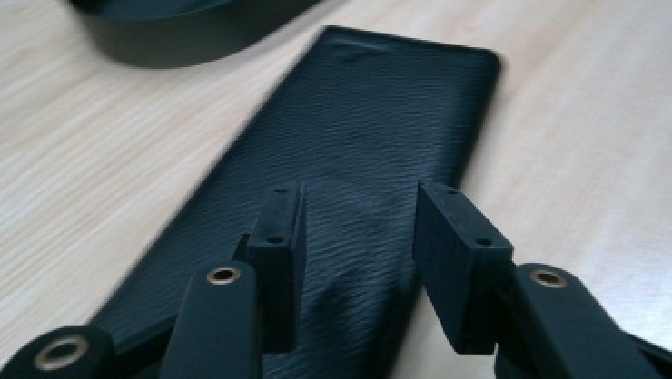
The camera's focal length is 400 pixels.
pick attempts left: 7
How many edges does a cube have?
Twelve edges.
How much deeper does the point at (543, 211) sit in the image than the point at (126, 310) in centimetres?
2.9 cm.
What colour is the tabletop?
The tabletop is a pale beige wood colour.
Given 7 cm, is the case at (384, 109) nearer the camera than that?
No.
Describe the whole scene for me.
Two dark gripper fingers reach in from the bottom of the view over a flat, black, leather-look item with rounded corners. It lies on a light wood-grain surface. Part of another dark object with a curved side shows at the top left.
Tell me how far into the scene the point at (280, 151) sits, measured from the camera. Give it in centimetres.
16.1 cm.
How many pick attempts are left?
There are 7 pick attempts left.
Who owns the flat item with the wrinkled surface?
The photo doesn't show who owns it, so I can't tell.
